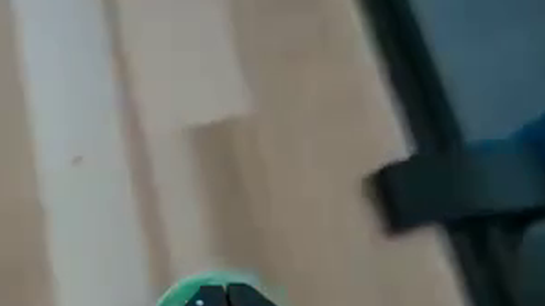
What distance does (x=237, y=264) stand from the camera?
20.4cm

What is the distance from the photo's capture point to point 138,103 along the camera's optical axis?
0.224 m

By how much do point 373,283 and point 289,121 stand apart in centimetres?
6.5

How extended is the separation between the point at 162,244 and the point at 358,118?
0.085m

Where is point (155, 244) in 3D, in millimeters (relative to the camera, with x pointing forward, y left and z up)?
(205, 42, -32)

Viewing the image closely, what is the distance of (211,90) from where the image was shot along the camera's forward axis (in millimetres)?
228

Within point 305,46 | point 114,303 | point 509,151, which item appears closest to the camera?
point 114,303

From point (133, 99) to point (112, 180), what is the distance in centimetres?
3.3

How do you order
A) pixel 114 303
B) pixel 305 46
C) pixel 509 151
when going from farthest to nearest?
pixel 305 46 → pixel 509 151 → pixel 114 303

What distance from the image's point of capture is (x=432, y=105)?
8.97 inches

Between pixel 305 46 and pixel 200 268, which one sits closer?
pixel 200 268

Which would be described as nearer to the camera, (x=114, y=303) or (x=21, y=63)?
(x=114, y=303)

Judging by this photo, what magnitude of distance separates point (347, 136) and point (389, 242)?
0.135ft

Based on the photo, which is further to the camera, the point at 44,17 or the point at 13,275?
the point at 44,17

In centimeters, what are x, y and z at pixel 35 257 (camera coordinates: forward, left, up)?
(20.0, 8.4, -3.7)

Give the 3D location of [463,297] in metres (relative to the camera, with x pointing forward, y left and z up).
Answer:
(0.205, -0.062, -0.048)

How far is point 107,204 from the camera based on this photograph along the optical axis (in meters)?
0.209

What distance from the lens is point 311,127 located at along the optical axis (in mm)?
225

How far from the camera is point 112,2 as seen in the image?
9.43 inches

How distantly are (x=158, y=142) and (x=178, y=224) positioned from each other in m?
0.033

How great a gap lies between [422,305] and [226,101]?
99 millimetres

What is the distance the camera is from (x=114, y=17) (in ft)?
0.778

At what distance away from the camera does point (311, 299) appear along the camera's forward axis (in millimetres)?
202
